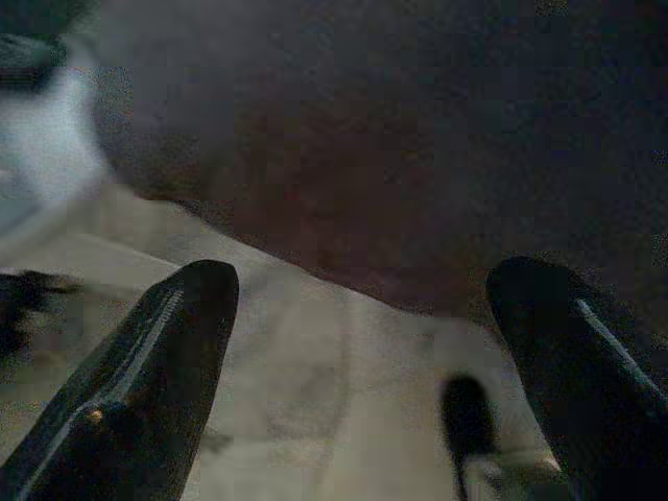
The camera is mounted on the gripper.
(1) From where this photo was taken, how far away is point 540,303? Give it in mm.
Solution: 77
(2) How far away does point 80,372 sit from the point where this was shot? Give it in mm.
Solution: 60
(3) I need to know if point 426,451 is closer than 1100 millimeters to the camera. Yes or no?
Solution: Yes
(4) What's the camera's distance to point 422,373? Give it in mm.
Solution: 609
